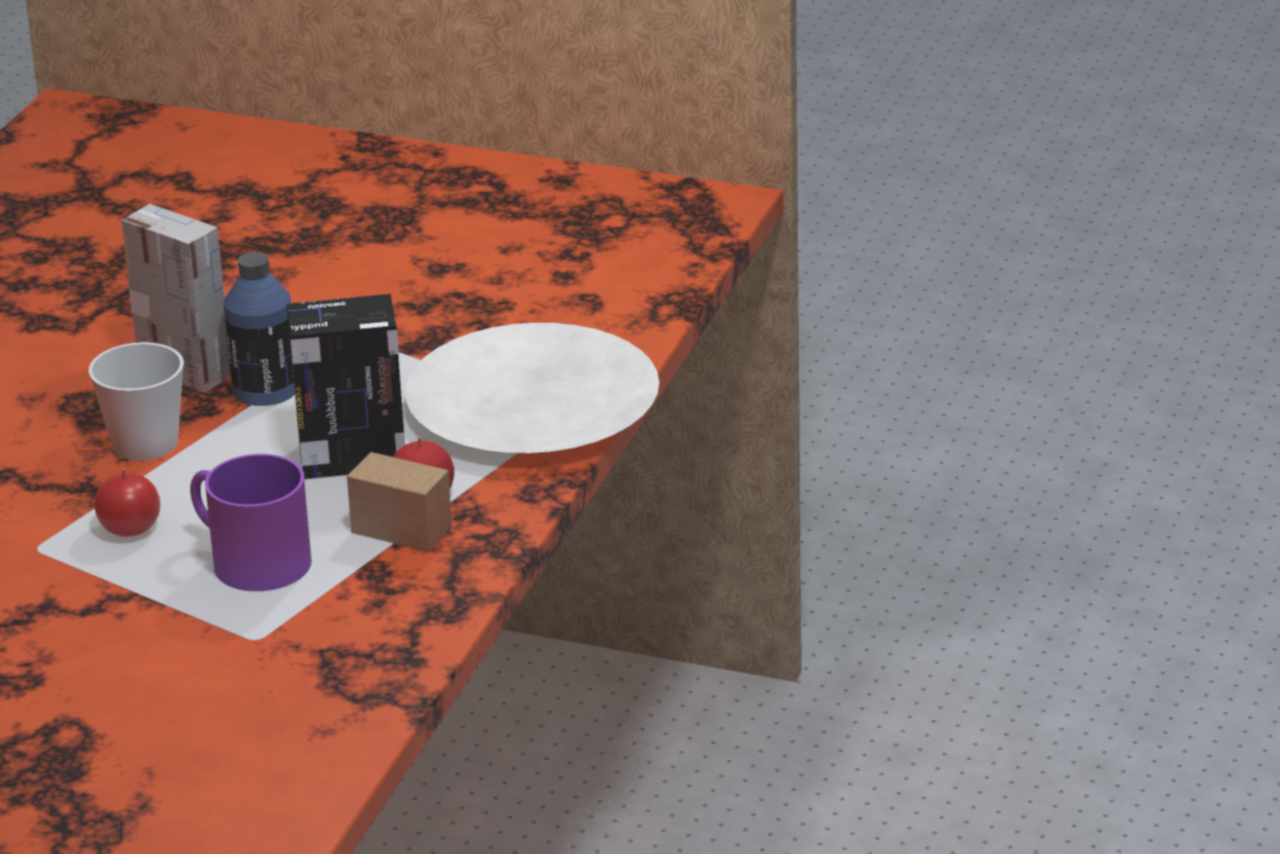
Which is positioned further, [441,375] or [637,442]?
[637,442]

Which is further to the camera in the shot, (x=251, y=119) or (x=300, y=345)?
(x=251, y=119)

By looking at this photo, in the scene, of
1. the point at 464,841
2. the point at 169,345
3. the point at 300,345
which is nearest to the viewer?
the point at 300,345

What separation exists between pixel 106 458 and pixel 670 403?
83.2cm

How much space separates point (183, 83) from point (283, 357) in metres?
0.678

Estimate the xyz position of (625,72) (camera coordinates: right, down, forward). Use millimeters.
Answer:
(-16, -382, 3963)

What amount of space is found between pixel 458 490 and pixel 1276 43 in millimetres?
2622

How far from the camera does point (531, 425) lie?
3559 mm

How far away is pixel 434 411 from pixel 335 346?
0.177 metres

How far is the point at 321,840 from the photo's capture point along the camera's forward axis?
3018mm

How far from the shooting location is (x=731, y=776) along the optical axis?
13.621 ft

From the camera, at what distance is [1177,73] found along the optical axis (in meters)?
5.648

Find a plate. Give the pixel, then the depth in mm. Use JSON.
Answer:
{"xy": [531, 387], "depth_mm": 3621}

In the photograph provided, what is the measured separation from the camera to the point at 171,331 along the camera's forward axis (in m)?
3.627

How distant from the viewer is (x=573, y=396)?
3.604 metres

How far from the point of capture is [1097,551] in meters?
4.522

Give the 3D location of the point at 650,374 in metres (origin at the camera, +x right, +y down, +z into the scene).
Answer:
(0.010, -0.051, 3.602)

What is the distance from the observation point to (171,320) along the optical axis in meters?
3.619
